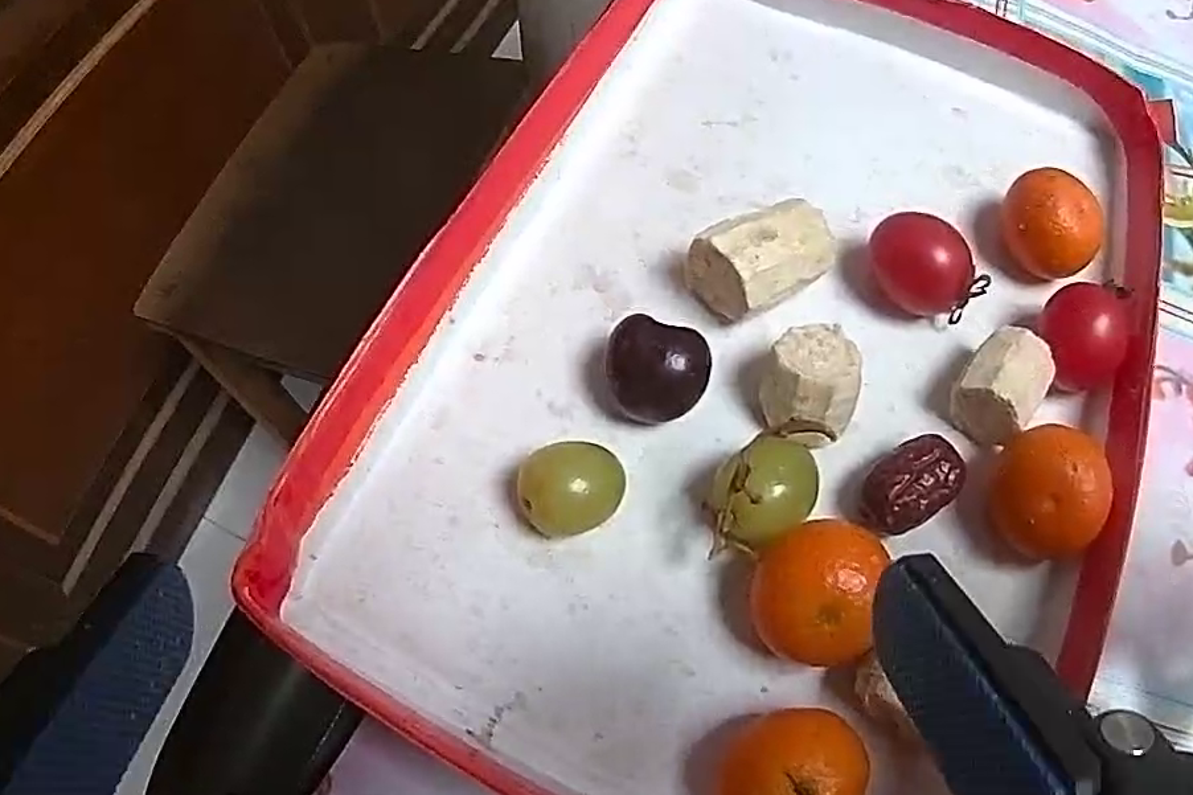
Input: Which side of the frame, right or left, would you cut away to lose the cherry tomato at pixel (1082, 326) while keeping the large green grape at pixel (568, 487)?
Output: right
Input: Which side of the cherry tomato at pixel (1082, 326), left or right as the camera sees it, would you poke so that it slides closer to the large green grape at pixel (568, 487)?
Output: right
